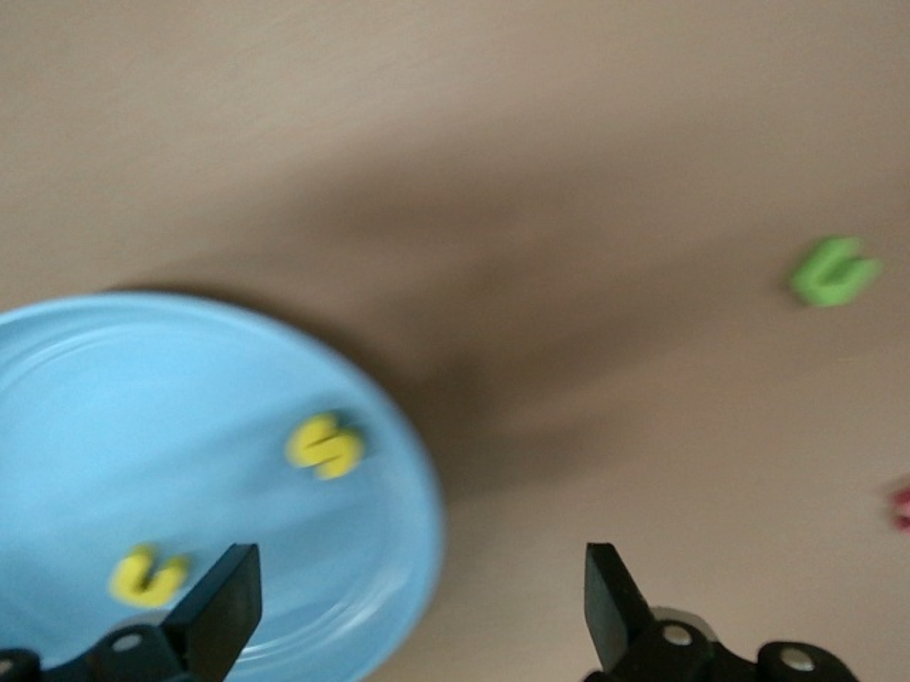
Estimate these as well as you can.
If the robot's other arm moved the blue plate near (84, 412) into line with this gripper, toward which side of the image would it move it? -> right
gripper needs to line up with the yellow arch. which way should it move sideways, left or right? -> left
Is advancing the gripper 3.4 cm too little to take its fingertips up to the yellow arch? -> yep
Should the yellow arch go down or up in the frame in order to reach the blue plate near (84, 412)? -> up
